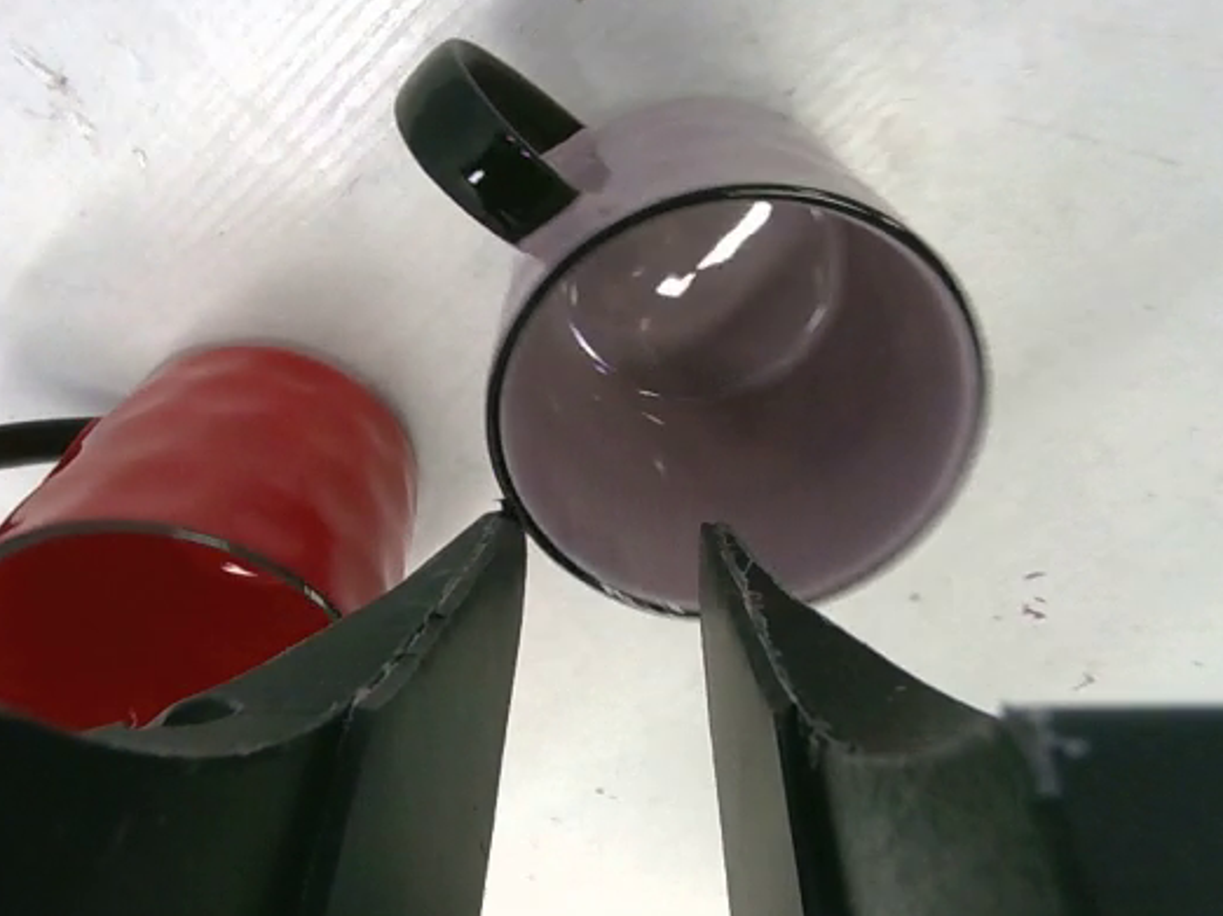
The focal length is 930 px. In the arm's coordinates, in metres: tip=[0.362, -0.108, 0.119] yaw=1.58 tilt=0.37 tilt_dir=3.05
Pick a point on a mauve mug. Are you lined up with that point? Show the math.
Mauve mug: pixel (739, 350)
Going straight down, the gripper lands at: (608, 304)
Error right in the image ≈ 0.035 m
Error up in the image ≈ -0.013 m
Image right, in the arm's axes = (cos(yaw), sin(yaw)) = (cos(1.58), sin(1.58)) = (-0.009, 1.000)
Image up, in the arm's axes = (-sin(yaw), cos(yaw)) = (-1.000, -0.009)
Move = error right × image right + error up × image up = 0.035 × (-0.009, 1.000) + (-0.013) × (-1.000, -0.009) = (0.013, 0.035) m
Target = tip + move = (0.362, -0.108) + (0.013, 0.035) = (0.375, -0.073) m
Distance to move = √(0.013² + 0.035²) = 0.037 m
Lined up (within 0.02 m)? 0.037 ≥ 0.02, so no
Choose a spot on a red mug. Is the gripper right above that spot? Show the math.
Red mug: pixel (207, 521)
Going straight down, the gripper lands at: (608, 304)
Error right in the image ≈ -0.076 m
Error up in the image ≈ -0.012 m
Image right, in the arm's axes = (cos(yaw), sin(yaw)) = (cos(1.58), sin(1.58)) = (-0.009, 1.000)
Image up, in the arm's axes = (-sin(yaw), cos(yaw)) = (-1.000, -0.009)
Move = error right × image right + error up × image up = -0.076 × (-0.009, 1.000) + (-0.012) × (-1.000, -0.009) = (0.013, -0.076) m
Target = tip + move = (0.362, -0.108) + (0.013, -0.076) = (0.375, -0.184) m
Distance to move = √(0.013² + (-0.076)²) = 0.077 m
Lined up (within 0.02 m)? 0.077 ≥ 0.02, so no
